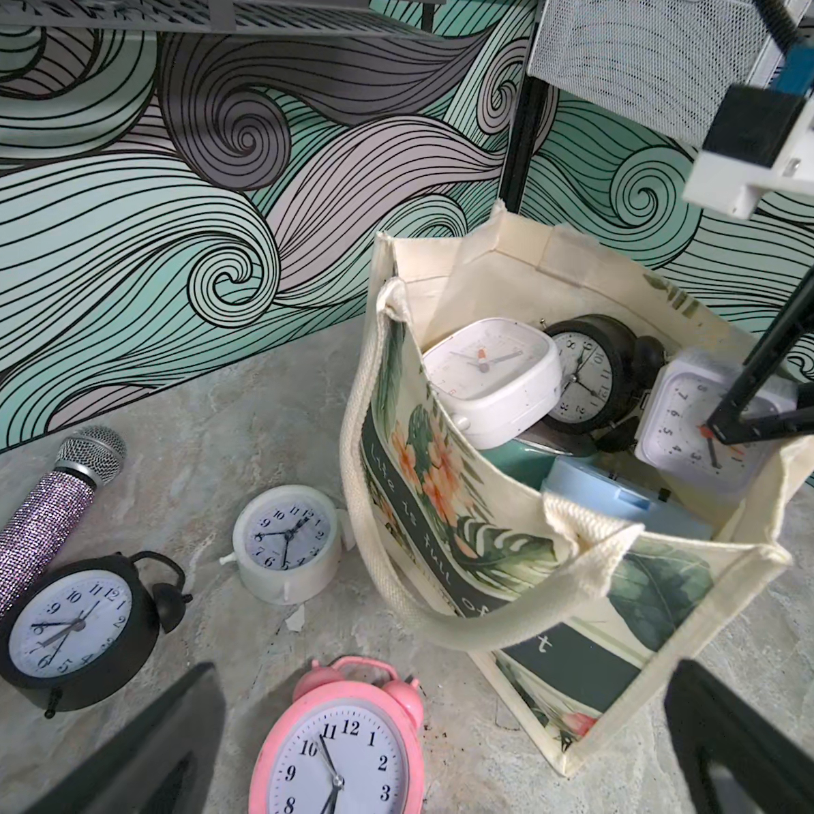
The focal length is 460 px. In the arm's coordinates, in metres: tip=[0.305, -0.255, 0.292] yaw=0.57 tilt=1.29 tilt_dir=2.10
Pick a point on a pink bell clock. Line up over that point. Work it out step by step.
Pink bell clock: at (339, 754)
Where the gripper would land: below the picture
Offset right in the picture ≈ -0.035 m
Offset up in the picture ≈ 0.044 m
Picture right, in the arm's axes = (cos(yaw), sin(yaw)) = (cos(0.57), sin(0.57)) = (0.842, 0.540)
Picture up, in the arm's axes = (-sin(yaw), cos(yaw)) = (-0.540, 0.842)
Move = offset right × picture right + offset up × picture up = -0.035 × (0.842, 0.540) + 0.044 × (-0.540, 0.842) = (-0.053, 0.018) m
Target = tip + move = (0.305, -0.255) + (-0.053, 0.018) = (0.252, -0.237) m
Distance to move = √((-0.053)² + 0.018²) = 0.056 m
Lined up before the move (within 0.02 m)? 0.056 ≥ 0.02, so no
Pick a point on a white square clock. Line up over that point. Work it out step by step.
White square clock: at (491, 379)
Where the gripper would land: below the picture
Offset right in the picture ≈ 0.046 m
Offset up in the picture ≈ 0.214 m
Picture right, in the arm's axes = (cos(yaw), sin(yaw)) = (cos(0.57), sin(0.57)) = (0.842, 0.540)
Picture up, in the arm's axes = (-sin(yaw), cos(yaw)) = (-0.540, 0.842)
Move = offset right × picture right + offset up × picture up = 0.046 × (0.842, 0.540) + 0.214 × (-0.540, 0.842) = (-0.077, 0.205) m
Target = tip + move = (0.305, -0.255) + (-0.077, 0.205) = (0.228, -0.050) m
Distance to move = √((-0.077)² + 0.205²) = 0.219 m
Lined up before the move (within 0.02 m)? 0.219 ≥ 0.02, so no
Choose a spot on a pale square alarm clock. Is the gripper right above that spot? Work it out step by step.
Pale square alarm clock: at (681, 413)
Where the gripper would land: below the picture
Offset right in the picture ≈ 0.152 m
Offset up in the picture ≈ 0.165 m
Picture right, in the arm's axes = (cos(yaw), sin(yaw)) = (cos(0.57), sin(0.57)) = (0.842, 0.540)
Picture up, in the arm's axes = (-sin(yaw), cos(yaw)) = (-0.540, 0.842)
Move = offset right × picture right + offset up × picture up = 0.152 × (0.842, 0.540) + 0.165 × (-0.540, 0.842) = (0.039, 0.221) m
Target = tip + move = (0.305, -0.255) + (0.039, 0.221) = (0.344, -0.034) m
Distance to move = √(0.039² + 0.221²) = 0.224 m
Lined up (within 0.02 m)? 0.224 ≥ 0.02, so no
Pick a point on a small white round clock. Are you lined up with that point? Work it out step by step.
Small white round clock: at (289, 545)
Where the gripper would land: below the picture
Offset right in the picture ≈ -0.098 m
Offset up in the picture ≈ 0.178 m
Picture right, in the arm's axes = (cos(yaw), sin(yaw)) = (cos(0.57), sin(0.57)) = (0.842, 0.540)
Picture up, in the arm's axes = (-sin(yaw), cos(yaw)) = (-0.540, 0.842)
Move = offset right × picture right + offset up × picture up = -0.098 × (0.842, 0.540) + 0.178 × (-0.540, 0.842) = (-0.179, 0.097) m
Target = tip + move = (0.305, -0.255) + (-0.179, 0.097) = (0.126, -0.158) m
Distance to move = √((-0.179)² + 0.097²) = 0.204 m
Lined up (within 0.02 m)? 0.204 ≥ 0.02, so no
